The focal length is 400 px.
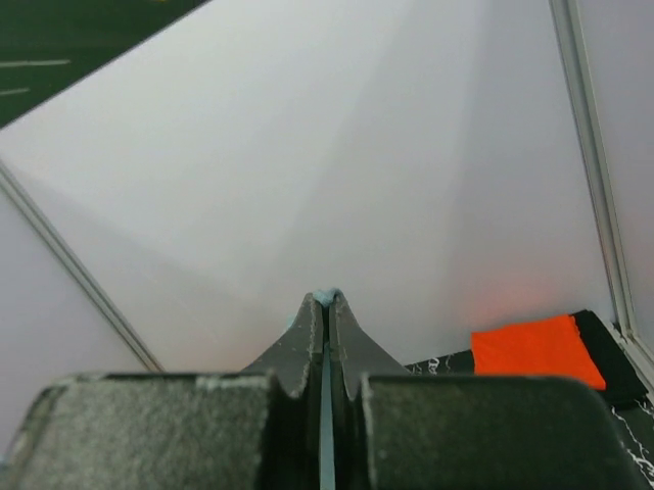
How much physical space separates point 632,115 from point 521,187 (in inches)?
8.76

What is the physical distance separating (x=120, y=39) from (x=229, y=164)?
2184 mm

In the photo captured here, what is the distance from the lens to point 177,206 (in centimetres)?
92.0

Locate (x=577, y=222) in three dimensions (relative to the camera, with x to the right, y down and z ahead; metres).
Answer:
(0.505, -0.056, 0.812)

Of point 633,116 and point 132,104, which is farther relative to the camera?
point 132,104

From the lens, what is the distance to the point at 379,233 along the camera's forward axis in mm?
883

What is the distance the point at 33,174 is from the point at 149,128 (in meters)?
0.340

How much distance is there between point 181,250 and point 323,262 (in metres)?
0.350

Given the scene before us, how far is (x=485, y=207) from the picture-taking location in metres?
0.824

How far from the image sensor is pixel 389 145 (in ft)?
2.600

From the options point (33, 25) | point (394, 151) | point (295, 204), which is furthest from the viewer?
point (33, 25)

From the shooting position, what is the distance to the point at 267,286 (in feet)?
3.244

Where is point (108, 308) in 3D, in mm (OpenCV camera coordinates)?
(-602, 161, 1076)

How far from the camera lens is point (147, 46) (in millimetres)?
768

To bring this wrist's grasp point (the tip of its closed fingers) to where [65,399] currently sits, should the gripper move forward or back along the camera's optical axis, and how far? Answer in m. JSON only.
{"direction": "back", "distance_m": 0.117}

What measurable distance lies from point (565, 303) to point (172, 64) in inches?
38.69

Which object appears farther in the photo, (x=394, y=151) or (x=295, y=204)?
(x=295, y=204)

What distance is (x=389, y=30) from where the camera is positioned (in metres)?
0.701

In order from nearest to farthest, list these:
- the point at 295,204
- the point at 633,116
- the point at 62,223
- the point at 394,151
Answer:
the point at 633,116 → the point at 394,151 → the point at 295,204 → the point at 62,223

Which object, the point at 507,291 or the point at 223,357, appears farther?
the point at 223,357

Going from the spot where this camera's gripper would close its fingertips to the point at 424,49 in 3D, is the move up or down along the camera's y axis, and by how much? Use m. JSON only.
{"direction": "up", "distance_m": 0.376}

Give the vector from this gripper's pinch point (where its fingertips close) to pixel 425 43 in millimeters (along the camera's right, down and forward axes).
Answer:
(169, -385, 555)

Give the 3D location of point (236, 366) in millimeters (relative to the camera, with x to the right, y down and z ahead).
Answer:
(-269, 335, 1136)

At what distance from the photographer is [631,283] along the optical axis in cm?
80.1

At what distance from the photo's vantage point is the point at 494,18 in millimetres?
673

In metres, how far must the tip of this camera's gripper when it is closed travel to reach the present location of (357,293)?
0.822

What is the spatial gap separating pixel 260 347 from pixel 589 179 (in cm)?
86.3
